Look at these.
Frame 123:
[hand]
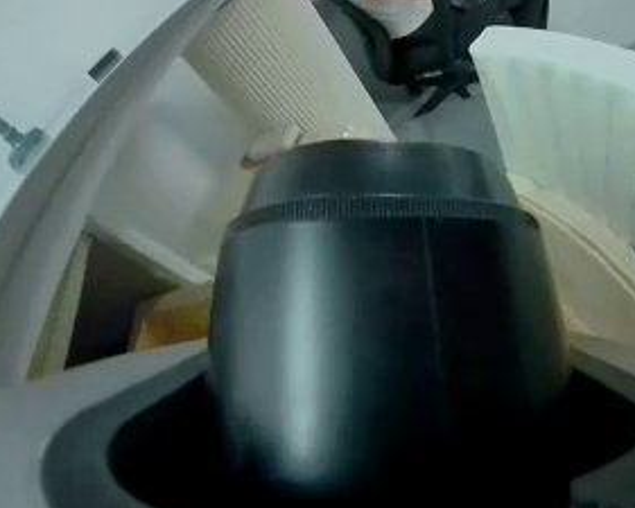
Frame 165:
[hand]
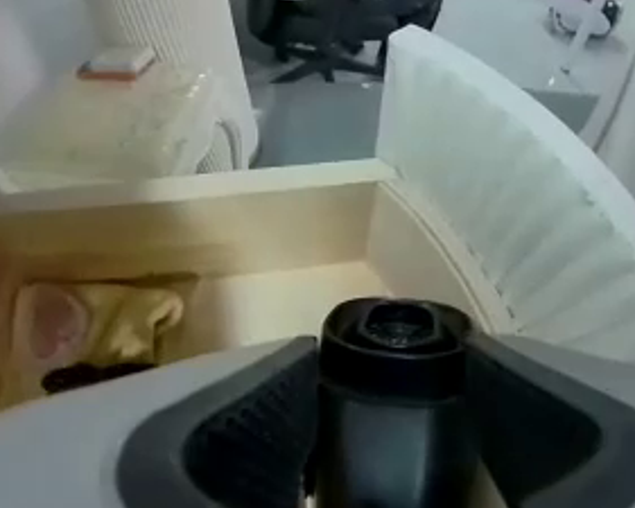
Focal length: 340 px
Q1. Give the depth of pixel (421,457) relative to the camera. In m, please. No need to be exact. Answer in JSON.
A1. {"answer_m": 0.12}

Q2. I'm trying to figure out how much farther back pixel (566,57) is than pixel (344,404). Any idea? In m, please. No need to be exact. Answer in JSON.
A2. {"answer_m": 1.33}

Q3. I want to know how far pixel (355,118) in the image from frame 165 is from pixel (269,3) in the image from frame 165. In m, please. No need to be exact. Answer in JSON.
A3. {"answer_m": 0.56}

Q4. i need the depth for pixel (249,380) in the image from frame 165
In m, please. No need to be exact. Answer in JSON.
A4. {"answer_m": 0.10}

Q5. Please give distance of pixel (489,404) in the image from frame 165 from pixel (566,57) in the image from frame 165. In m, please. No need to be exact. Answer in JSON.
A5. {"answer_m": 2.29}

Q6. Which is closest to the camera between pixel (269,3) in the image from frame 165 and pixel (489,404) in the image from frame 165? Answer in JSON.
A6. {"answer": "pixel (489,404) in the image from frame 165"}

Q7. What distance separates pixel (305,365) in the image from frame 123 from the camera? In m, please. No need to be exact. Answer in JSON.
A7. {"answer_m": 0.09}

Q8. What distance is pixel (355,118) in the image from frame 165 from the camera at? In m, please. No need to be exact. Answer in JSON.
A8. {"answer_m": 1.18}

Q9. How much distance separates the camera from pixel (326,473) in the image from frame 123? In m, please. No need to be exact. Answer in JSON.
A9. {"answer_m": 0.08}

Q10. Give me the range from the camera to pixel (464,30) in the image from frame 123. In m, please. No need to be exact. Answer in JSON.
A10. {"answer_m": 0.98}

